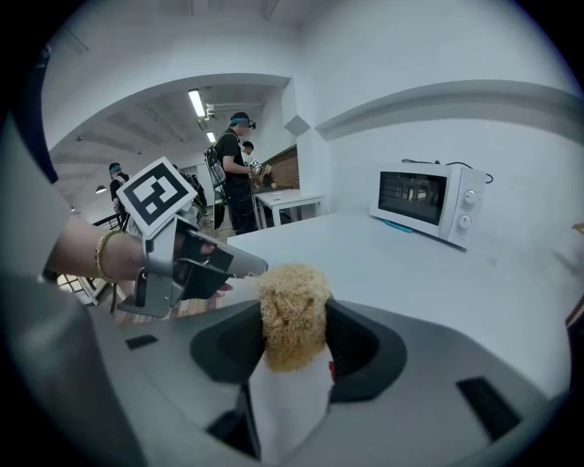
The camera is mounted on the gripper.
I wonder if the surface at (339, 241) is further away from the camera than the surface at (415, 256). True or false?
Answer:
true
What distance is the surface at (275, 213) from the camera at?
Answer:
117cm
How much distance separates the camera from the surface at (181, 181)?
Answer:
11cm
